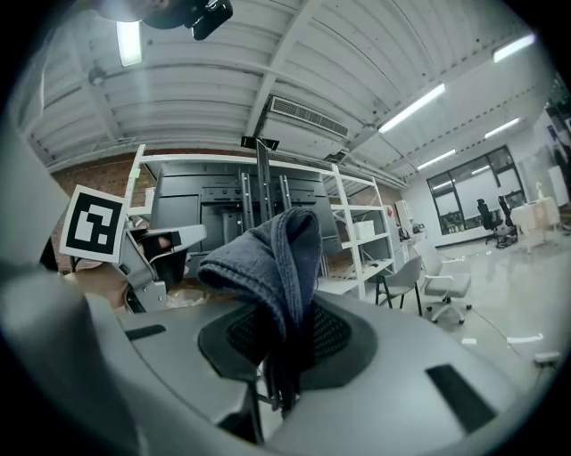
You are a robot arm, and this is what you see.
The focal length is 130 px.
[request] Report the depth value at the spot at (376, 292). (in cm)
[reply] About 121.2cm from the camera.
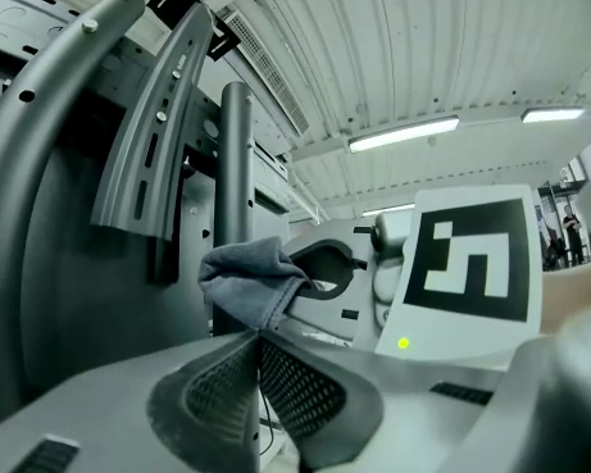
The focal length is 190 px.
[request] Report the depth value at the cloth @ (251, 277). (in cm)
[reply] About 14.8cm from the camera.
